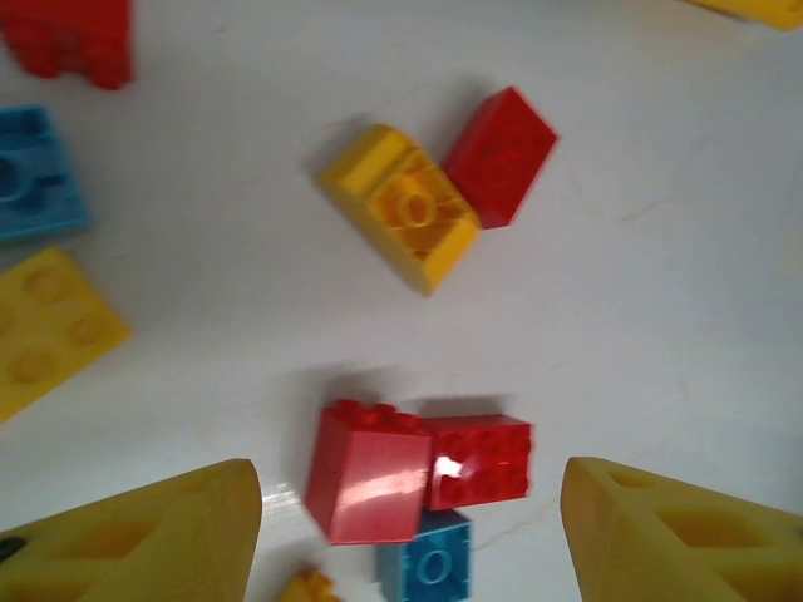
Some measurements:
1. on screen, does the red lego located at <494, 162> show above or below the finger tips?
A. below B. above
B
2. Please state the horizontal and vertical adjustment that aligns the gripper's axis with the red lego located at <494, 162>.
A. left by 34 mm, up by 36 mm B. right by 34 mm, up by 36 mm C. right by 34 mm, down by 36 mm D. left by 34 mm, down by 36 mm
B
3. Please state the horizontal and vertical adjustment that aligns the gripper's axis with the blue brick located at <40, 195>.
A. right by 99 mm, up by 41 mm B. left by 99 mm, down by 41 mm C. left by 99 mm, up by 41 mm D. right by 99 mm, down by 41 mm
C
